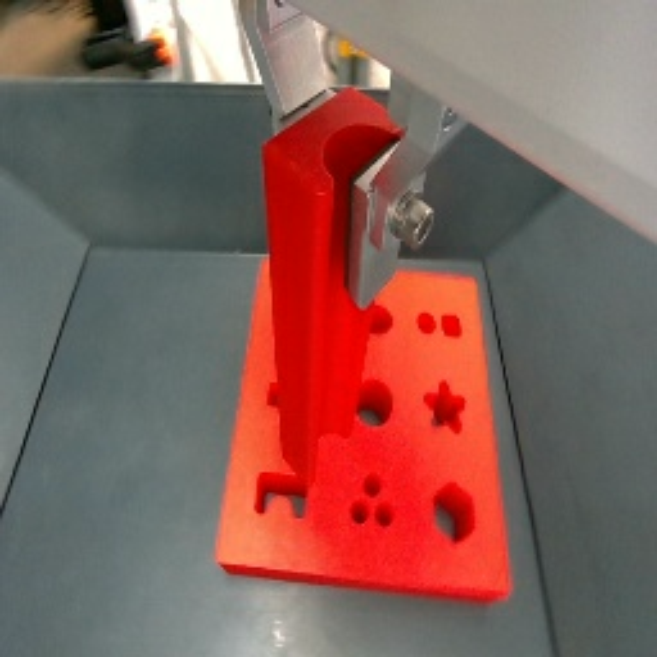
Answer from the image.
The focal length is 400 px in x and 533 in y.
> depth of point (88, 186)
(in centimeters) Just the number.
45.5
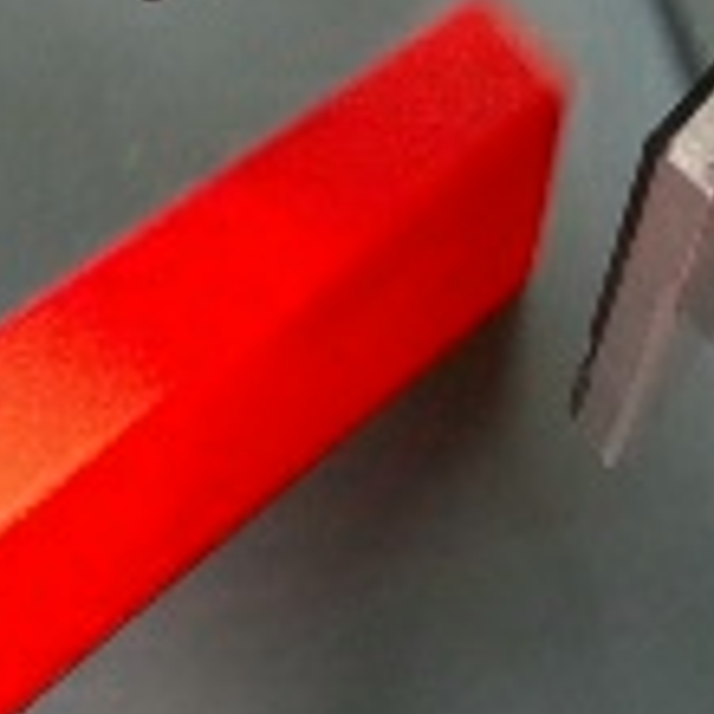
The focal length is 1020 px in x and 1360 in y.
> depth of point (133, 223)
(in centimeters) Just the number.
19.8
